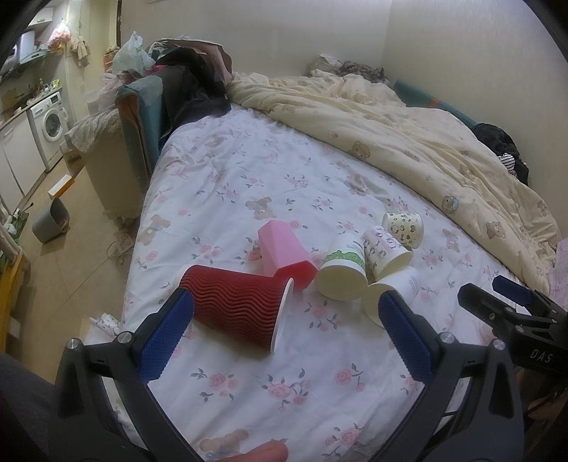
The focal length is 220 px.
Q1. From the camera's point of view, is the red ribbed cup near (243, 305) or the pale printed cup near (407, 226) farther away?
A1. The pale printed cup.

Q2. How distant is the pink cup near (284, 257) from the red ribbed cup near (243, 305)? A rough figure will do.
A2. Around 8cm.

Q3. What's the minimum gripper opening that fits around the pink cup near (284, 257)? A rough figure will do.
A3. Around 6cm.

Q4. Could you tell me how long the pink cup near (284, 257) is in the real world? A rough figure will do.
A4. Around 11cm.

